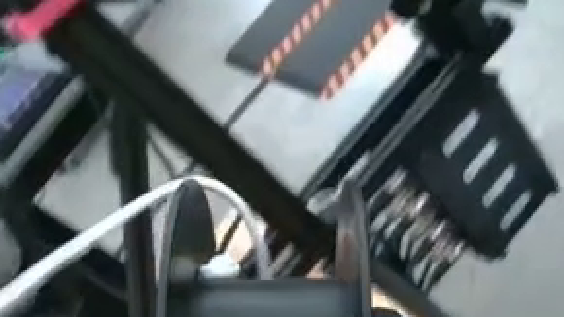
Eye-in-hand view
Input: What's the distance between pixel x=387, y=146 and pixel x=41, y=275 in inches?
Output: 18.7
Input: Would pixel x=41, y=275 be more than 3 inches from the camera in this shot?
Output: yep
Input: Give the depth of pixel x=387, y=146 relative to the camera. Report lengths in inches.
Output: 23.7
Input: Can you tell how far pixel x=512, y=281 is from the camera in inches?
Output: 49.2
